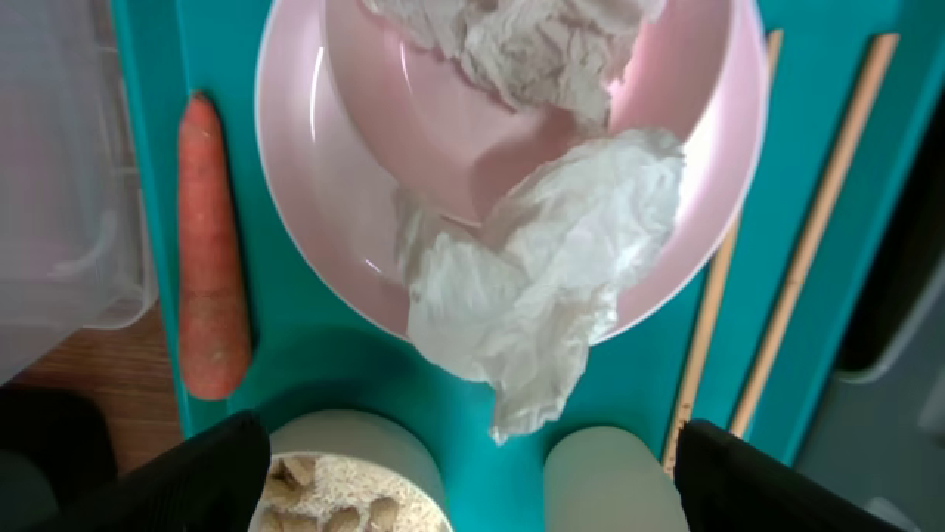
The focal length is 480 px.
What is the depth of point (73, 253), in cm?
21.1
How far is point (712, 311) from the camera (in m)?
0.222
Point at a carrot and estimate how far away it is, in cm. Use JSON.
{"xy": [214, 322], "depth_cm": 19.9}
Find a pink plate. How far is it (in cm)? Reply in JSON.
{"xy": [332, 186], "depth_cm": 19.6}
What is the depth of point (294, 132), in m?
0.185
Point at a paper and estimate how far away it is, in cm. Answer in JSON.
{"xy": [517, 287], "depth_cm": 14.1}
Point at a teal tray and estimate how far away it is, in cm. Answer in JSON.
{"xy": [330, 362], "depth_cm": 23.6}
